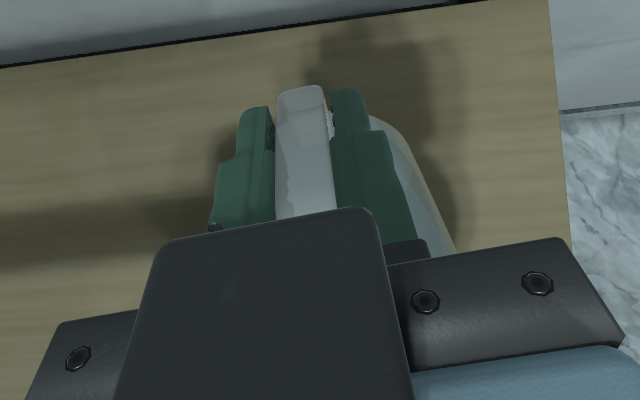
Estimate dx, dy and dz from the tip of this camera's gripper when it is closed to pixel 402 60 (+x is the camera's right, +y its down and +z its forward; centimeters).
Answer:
(6.5, -7.6, 15.0)

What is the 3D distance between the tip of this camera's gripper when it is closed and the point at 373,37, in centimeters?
18.3

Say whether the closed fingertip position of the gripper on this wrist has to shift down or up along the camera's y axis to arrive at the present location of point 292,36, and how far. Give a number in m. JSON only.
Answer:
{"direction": "up", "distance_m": 0.096}

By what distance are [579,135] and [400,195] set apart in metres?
1.20

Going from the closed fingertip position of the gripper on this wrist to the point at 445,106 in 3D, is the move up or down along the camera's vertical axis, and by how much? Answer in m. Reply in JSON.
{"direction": "up", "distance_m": 0.042}

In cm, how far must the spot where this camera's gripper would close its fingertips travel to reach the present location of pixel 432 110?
17.6

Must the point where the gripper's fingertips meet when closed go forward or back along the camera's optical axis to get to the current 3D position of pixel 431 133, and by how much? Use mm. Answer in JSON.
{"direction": "forward", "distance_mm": 149}

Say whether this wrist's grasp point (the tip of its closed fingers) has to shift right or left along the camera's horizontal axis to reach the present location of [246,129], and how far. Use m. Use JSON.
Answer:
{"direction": "left", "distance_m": 0.019}

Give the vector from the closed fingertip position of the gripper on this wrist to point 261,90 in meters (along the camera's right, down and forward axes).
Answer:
(-0.039, -0.057, 0.160)

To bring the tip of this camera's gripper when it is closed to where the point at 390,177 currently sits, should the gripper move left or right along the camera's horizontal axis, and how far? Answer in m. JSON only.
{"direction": "right", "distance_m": 0.023}

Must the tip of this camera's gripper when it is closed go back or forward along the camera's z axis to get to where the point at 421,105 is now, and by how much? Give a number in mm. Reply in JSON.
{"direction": "forward", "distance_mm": 149}

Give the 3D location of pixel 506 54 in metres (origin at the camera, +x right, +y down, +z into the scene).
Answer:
(0.133, -0.104, 0.299)

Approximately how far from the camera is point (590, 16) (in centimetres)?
39.8

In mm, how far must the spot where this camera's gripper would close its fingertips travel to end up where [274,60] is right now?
180

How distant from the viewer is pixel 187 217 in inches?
12.72

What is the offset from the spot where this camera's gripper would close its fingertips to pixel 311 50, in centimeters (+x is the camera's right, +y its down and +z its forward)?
(-0.2, -8.5, 15.6)

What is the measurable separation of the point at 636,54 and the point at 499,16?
1.275 feet

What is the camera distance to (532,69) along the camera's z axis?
298 mm

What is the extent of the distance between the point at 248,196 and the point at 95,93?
0.28m

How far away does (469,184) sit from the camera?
0.996ft
